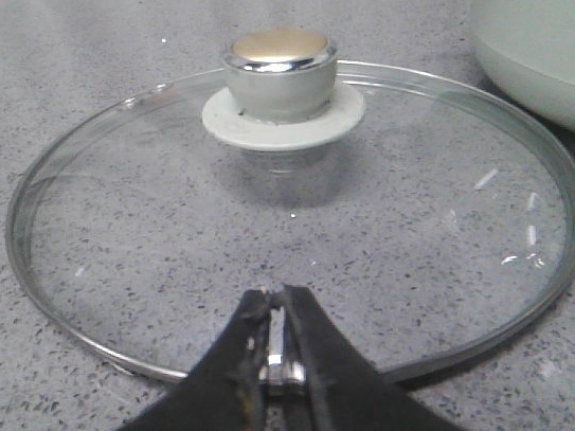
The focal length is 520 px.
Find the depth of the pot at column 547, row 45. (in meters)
0.229
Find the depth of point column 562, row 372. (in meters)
0.156
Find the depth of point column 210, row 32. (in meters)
0.440
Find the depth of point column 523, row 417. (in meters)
0.145
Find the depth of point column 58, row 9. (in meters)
0.524
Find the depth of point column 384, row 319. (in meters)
0.174
